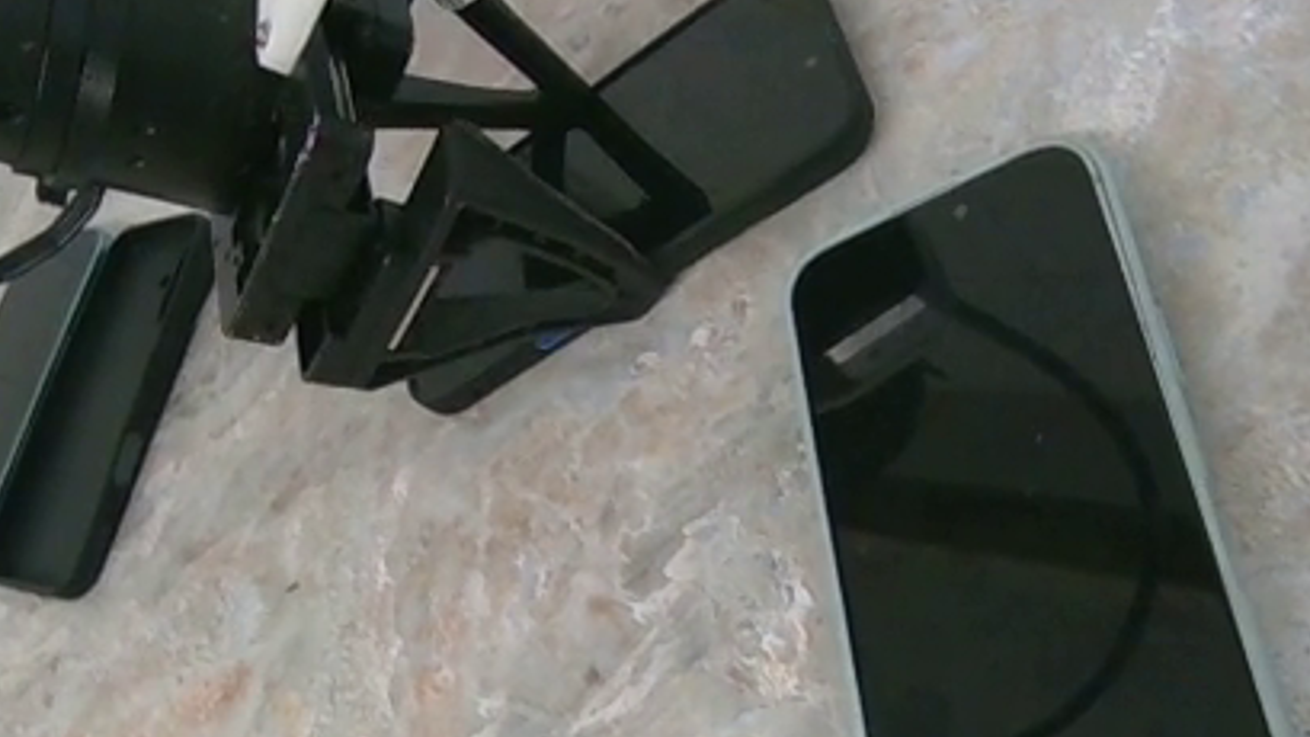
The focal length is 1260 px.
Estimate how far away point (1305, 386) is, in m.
0.226
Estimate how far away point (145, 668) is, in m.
0.400
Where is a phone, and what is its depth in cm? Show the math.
Position in the image: (1074, 725)
Edges: (838, 576), (1206, 488)
Apparent size = sqrt((1206 - 838)**2 + (576 - 488)**2) = 378 px
Real size ~ 7.0 cm
Depth = focal length * real size / apparent size = 1260 * 7.0 / 378 = 23.3 cm
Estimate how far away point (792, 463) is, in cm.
28.5
